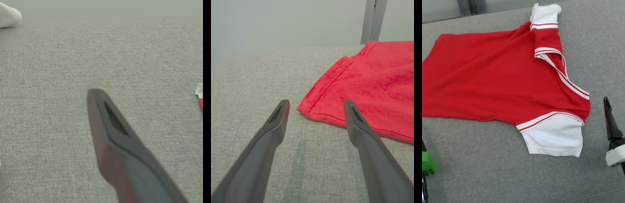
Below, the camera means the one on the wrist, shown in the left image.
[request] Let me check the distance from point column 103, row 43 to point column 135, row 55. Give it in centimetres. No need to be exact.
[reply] approx. 4 cm
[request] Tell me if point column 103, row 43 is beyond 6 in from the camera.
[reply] yes
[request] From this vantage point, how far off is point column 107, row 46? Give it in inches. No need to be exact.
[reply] approx. 14 in
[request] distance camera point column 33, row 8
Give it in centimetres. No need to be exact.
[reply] approx. 68 cm
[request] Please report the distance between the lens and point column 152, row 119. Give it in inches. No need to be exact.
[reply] approx. 10 in
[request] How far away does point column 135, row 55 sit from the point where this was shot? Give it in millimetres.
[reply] approx. 341 mm
